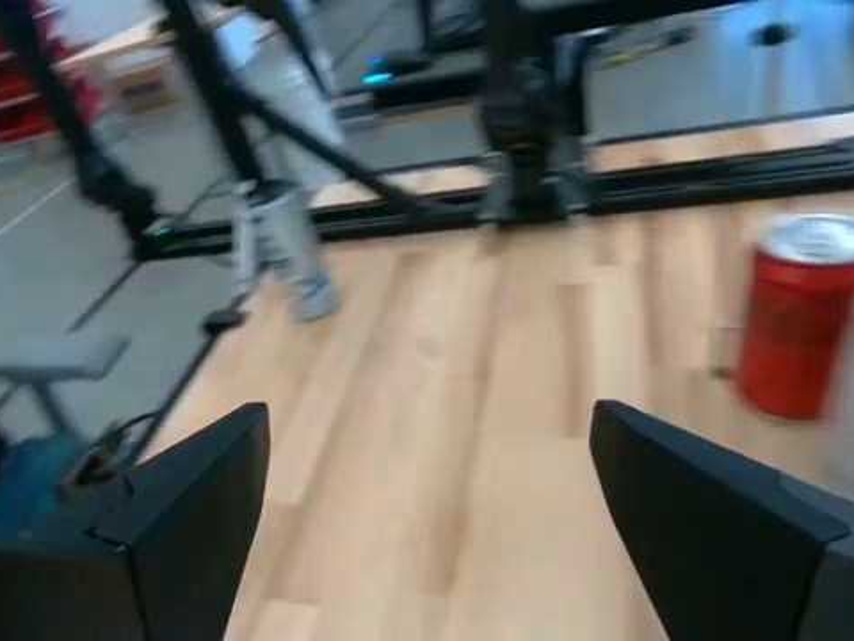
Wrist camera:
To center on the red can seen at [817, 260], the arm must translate right.
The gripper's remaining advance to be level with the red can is 19.9 cm.
